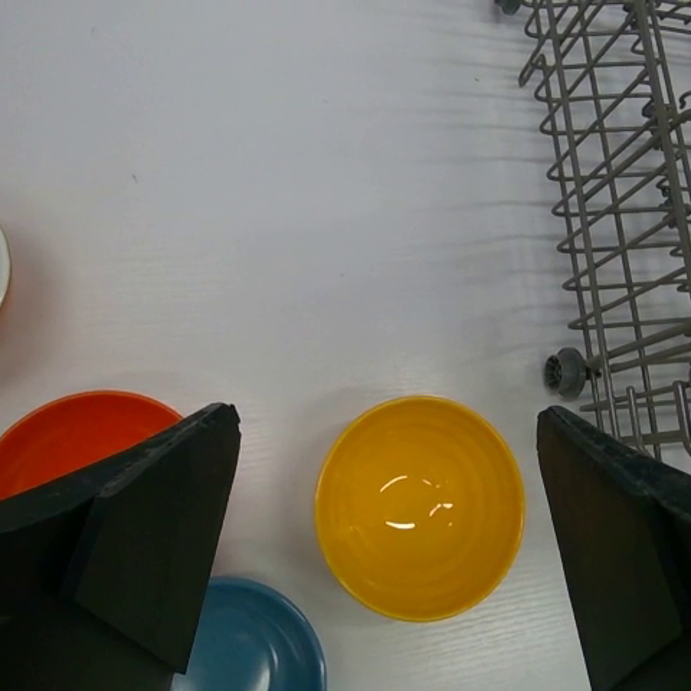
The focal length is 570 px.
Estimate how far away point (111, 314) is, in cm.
34.7
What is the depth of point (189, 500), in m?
0.116
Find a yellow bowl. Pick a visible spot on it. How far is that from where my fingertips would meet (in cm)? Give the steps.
Where the fingertips would meet: at (389, 415), depth ≈ 14.9 cm
Yellow bowl: at (418, 497), depth ≈ 34.9 cm
Forward = object depth − fingertip depth = 34.9 − 14.9 = 20.0 cm
Right of the fingertips ≈ 1.0 cm
Down from the fingertips ≈ 7.3 cm
Total distance = √(forward² + right² + down²) = √(20.0² + 1.0² + 7.3²) = 21.3 cm
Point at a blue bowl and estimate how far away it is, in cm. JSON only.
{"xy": [255, 641], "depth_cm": 31.6}
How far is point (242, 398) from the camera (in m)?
0.356
